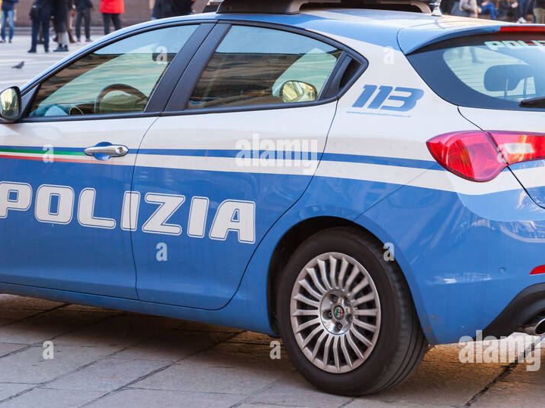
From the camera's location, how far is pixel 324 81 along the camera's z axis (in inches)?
214

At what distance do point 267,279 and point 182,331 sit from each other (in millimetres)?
1205

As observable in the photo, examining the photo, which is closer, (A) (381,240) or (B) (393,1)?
(A) (381,240)

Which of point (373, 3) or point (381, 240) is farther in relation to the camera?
point (373, 3)

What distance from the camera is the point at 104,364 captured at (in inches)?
230

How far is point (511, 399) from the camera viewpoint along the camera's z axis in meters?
5.28

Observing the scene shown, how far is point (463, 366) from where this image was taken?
580 centimetres

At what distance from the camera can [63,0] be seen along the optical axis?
3092 centimetres

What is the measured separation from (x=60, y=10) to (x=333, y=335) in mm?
26636

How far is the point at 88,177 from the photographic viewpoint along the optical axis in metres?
5.92

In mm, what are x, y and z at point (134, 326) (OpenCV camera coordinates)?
(-648, 574, 6610)

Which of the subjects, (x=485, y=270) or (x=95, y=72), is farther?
(x=95, y=72)

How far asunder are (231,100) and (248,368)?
110 centimetres

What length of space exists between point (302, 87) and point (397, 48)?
1.37 feet

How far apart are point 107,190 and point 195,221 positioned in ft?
1.61

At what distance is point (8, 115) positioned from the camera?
6296 millimetres

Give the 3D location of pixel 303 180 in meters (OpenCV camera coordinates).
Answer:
(0.12, -0.09, 5.24)

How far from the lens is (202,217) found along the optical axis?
18.2 ft

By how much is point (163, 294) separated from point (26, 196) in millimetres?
862

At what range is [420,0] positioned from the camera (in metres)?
6.30

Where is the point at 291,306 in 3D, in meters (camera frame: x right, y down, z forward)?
(0.07, 0.39, 5.34)
